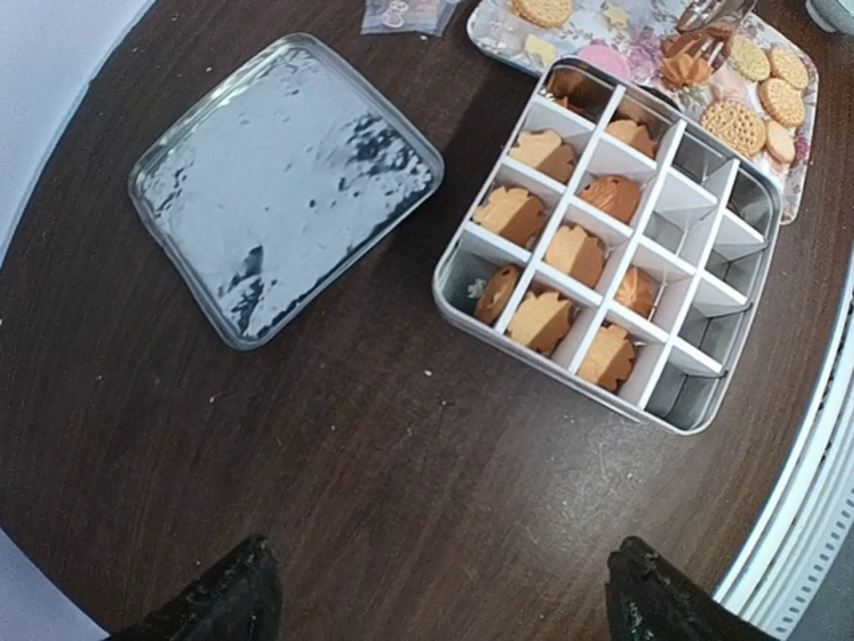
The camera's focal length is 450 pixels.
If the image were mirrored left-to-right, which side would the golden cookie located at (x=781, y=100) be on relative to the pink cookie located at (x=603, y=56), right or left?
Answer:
left
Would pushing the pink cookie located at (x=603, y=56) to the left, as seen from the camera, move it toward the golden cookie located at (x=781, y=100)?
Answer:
no
